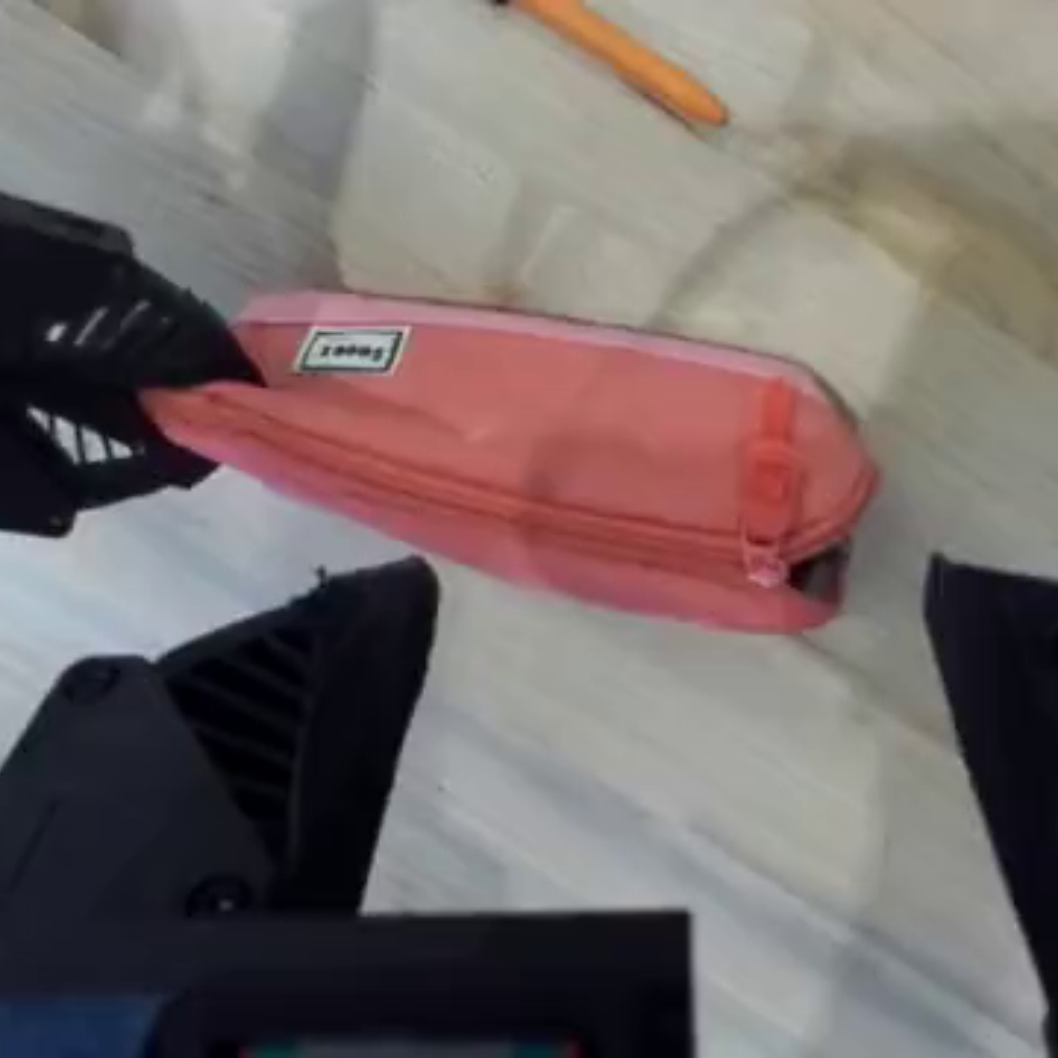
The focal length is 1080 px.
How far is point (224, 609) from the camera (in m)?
0.44
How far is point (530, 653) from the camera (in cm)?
42.3
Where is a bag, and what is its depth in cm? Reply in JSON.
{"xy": [633, 468], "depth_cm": 31.8}
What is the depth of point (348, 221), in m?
0.39
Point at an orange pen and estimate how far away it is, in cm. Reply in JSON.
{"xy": [665, 83], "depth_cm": 35.2}
